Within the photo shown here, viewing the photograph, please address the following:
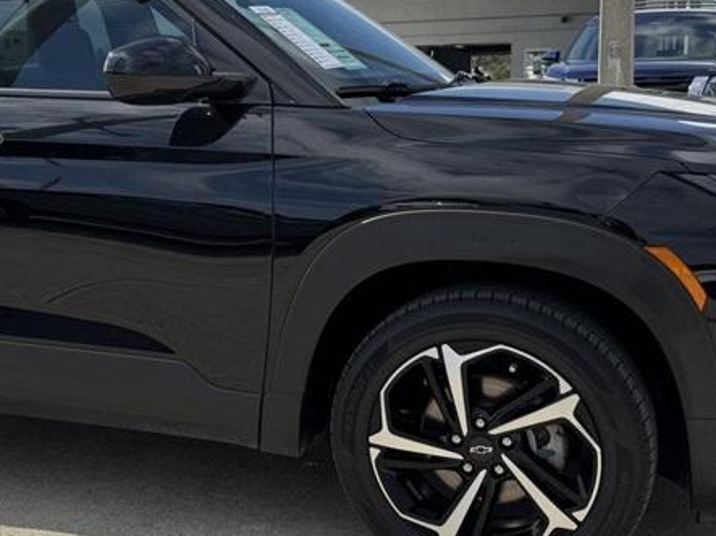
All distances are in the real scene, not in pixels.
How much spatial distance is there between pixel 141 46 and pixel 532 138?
101cm

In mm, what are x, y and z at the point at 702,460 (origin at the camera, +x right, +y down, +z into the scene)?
(806, 458, 2838)

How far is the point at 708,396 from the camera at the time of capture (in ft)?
9.16

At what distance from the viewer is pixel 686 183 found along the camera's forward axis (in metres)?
2.75

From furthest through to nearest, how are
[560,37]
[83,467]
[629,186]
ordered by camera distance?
[560,37], [83,467], [629,186]

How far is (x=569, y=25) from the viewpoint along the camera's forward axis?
3741cm

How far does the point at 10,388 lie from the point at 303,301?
0.98 meters

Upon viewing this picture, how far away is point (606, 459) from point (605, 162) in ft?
2.33

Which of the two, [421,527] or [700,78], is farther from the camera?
[700,78]

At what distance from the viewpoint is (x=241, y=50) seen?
3.05 metres

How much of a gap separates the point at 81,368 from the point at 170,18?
1.03 metres

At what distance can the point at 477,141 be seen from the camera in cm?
287

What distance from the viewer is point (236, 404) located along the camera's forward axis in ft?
10.1

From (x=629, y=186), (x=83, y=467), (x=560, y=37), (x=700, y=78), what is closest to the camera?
(x=629, y=186)

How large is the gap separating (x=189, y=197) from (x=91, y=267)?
366mm

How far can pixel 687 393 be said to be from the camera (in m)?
2.81

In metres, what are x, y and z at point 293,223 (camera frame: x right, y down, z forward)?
(-0.17, -0.12, 2.94)

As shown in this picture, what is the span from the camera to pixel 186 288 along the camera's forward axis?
9.97 feet

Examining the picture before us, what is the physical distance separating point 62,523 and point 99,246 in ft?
2.95

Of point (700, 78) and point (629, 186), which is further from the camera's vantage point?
point (700, 78)

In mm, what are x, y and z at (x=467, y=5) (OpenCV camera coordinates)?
(3547, -8688, 38116)

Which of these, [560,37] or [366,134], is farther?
[560,37]

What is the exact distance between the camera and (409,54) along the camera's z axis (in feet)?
12.7
